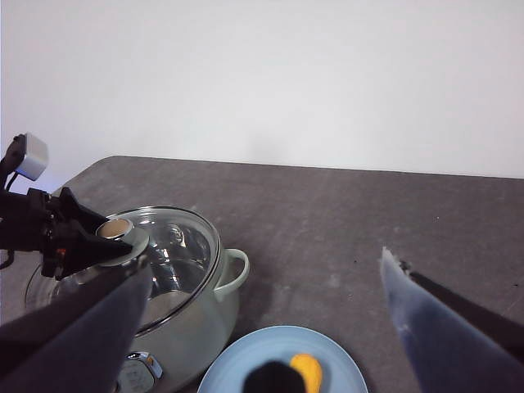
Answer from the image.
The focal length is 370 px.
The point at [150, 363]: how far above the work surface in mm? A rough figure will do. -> roughly 97 millimetres
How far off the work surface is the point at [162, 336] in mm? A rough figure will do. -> roughly 116 millimetres
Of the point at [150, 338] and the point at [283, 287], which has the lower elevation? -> the point at [283, 287]
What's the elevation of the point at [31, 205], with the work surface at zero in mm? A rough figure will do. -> roughly 254 millimetres
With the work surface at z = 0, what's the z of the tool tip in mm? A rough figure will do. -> roughly 348 millimetres
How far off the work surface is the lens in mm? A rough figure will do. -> roughly 445 millimetres
